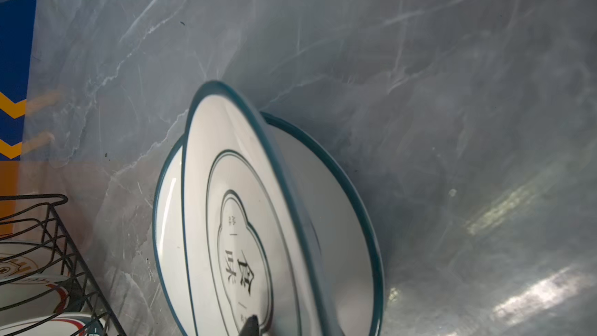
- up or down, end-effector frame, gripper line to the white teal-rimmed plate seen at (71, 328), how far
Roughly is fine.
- Down 16 cm.
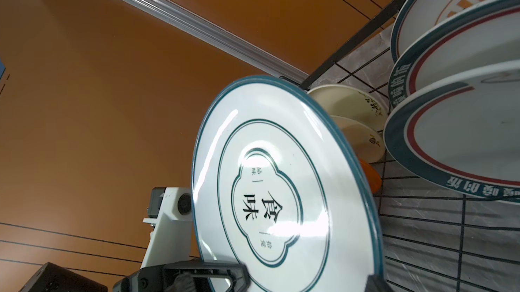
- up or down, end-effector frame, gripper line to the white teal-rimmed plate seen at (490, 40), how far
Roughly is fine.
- Up 8 cm.
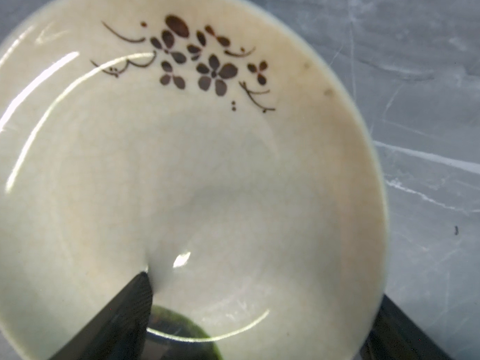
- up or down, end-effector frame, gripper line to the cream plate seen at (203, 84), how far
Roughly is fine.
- Up 7 cm.
